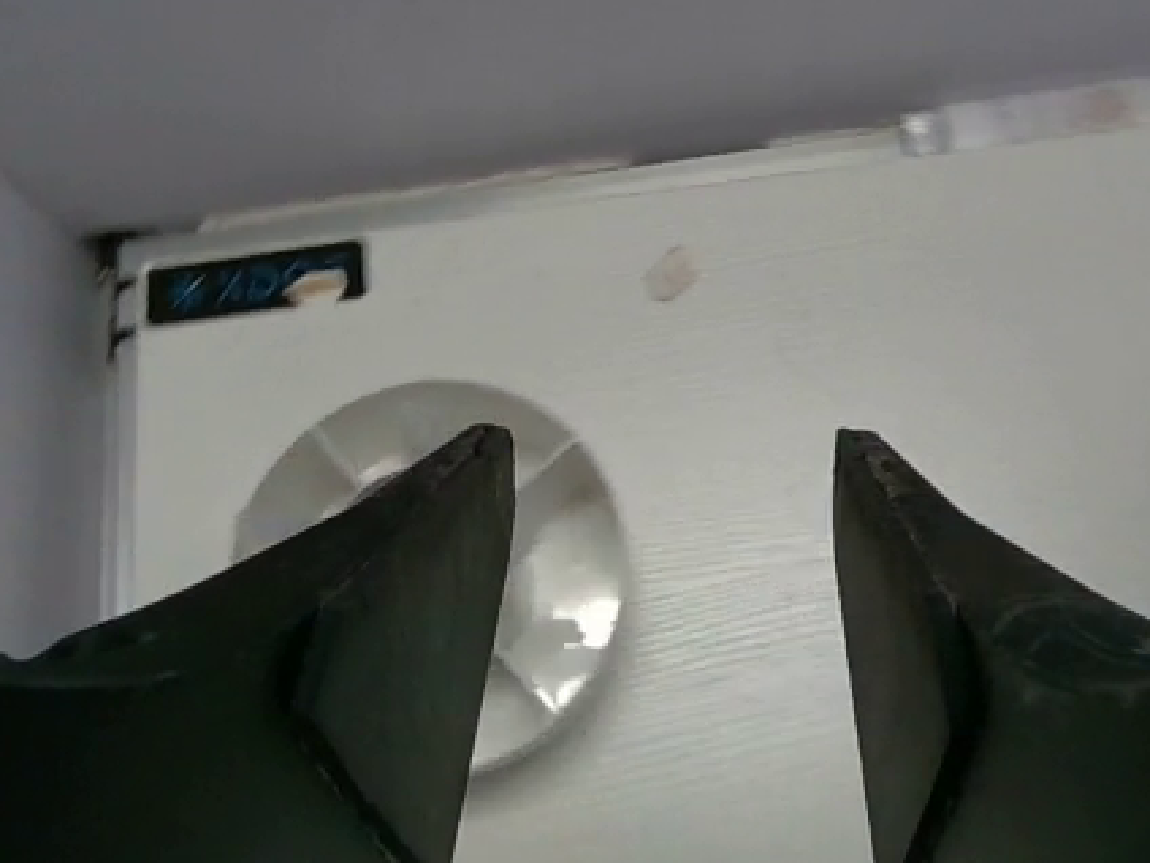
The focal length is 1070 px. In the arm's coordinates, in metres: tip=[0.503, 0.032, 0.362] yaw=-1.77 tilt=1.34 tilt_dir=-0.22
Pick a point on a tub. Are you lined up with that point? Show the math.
Tub: at (321, 446)
Going straight down, the gripper lands at: (657, 720)
Gap right in the image ≈ -0.134 m
Gap up in the image ≈ 0.090 m
Image right, in the arm's axes = (cos(yaw), sin(yaw)) = (cos(-1.77), sin(-1.77)) = (-0.198, -0.980)
Image up, in the arm's axes = (-sin(yaw), cos(yaw)) = (0.980, -0.198)
Move = gap right · image right + gap up · image up = -0.134 · (-0.198, -0.980) + 0.090 · (0.980, -0.198) = (0.115, 0.113) m
Target = tip + move = (0.503, 0.032) + (0.115, 0.113) = (0.618, 0.145) m
Length of the move = √(0.115² + 0.113²) = 0.161 m
Lined up (within 0.02 m)? 0.161 ≥ 0.02, so no
